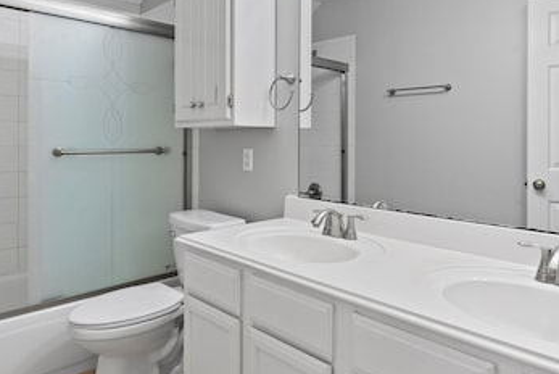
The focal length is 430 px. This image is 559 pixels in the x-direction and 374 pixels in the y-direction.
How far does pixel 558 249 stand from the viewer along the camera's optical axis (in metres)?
1.06

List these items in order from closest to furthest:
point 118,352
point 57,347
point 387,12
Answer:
point 387,12 < point 118,352 < point 57,347

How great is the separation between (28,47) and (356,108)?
1758 millimetres

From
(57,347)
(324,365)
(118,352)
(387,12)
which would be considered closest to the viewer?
(324,365)

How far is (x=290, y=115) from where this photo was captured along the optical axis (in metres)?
2.02

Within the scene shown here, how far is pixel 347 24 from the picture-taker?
1.69 metres

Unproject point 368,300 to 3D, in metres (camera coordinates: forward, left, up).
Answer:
(1.02, -0.21, -0.26)

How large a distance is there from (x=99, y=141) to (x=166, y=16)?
1.11 metres

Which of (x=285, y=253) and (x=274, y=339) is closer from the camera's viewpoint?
(x=274, y=339)

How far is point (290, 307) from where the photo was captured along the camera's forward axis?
4.03 feet

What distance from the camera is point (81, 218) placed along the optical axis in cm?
242

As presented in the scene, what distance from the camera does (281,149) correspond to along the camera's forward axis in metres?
2.09

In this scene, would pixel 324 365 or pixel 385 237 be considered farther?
pixel 385 237

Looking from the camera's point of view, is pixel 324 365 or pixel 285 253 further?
pixel 285 253

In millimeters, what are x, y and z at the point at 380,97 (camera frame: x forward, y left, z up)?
(1586, -389, 344)

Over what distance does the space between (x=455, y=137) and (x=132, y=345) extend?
5.01 ft

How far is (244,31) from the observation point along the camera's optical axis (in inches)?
75.7

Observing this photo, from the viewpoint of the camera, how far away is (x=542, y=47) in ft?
3.86

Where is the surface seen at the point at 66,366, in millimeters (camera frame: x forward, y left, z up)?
(2305, 1034, -865)

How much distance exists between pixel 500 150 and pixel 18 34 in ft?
7.74

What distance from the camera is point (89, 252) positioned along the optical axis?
2447 millimetres

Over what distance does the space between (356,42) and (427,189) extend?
2.12 feet

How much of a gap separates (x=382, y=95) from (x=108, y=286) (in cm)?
183
